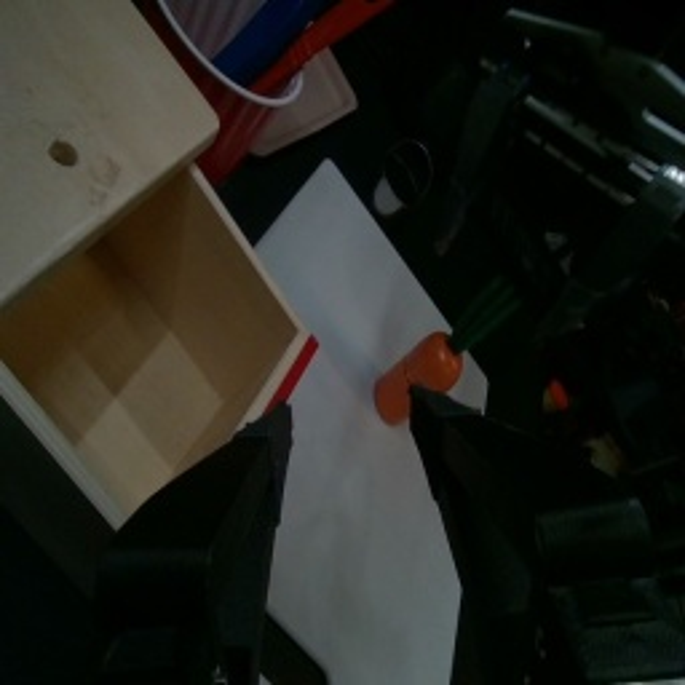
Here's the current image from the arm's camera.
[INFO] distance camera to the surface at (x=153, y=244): 23.4 cm.
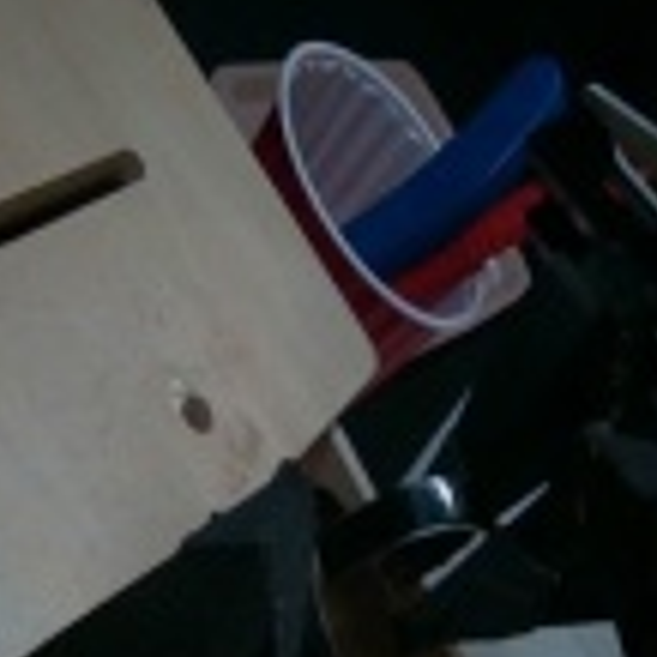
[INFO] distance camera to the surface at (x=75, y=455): 20.3 cm.
